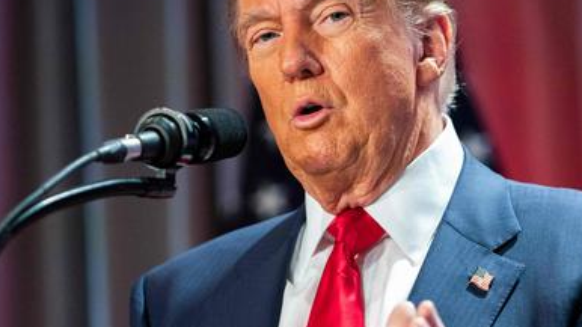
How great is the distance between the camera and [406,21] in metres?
5.18

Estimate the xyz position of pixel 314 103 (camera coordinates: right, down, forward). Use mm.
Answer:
(41, -105, 4976)

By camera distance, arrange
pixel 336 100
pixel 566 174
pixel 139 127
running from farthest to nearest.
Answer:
1. pixel 566 174
2. pixel 336 100
3. pixel 139 127

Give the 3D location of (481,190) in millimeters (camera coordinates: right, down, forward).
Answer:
(335, 48, 5038)

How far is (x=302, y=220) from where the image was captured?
5442 mm

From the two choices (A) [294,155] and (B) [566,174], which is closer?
(A) [294,155]

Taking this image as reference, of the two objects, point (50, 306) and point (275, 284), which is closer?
point (275, 284)

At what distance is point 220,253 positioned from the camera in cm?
568

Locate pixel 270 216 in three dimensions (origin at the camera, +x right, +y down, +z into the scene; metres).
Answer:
(-0.05, 0.14, 7.41)

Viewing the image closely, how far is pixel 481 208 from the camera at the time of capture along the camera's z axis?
16.2 ft

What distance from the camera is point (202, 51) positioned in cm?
765

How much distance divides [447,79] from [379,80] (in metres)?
0.45

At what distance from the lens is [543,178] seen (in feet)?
23.4

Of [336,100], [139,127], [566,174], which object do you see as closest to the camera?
[139,127]

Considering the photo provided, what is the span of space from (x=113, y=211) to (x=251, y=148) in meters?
0.40

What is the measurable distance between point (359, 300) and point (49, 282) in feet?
9.50

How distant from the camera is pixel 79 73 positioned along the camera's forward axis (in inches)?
309

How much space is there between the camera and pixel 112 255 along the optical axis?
7.56 meters

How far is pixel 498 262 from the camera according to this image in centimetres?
475

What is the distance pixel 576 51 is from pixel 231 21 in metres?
1.78

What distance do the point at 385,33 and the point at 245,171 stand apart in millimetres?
2458

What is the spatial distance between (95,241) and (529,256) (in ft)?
10.0
